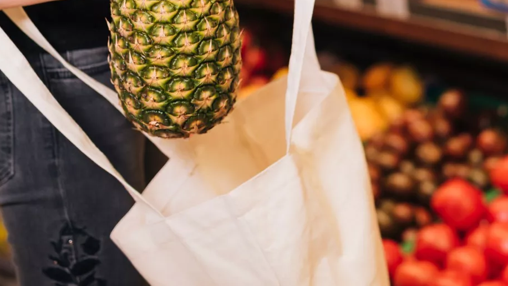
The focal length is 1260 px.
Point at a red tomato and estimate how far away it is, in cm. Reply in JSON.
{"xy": [458, 204], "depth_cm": 146.5}
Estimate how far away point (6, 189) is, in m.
1.18
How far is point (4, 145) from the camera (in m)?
1.18
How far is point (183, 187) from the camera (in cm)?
114.9
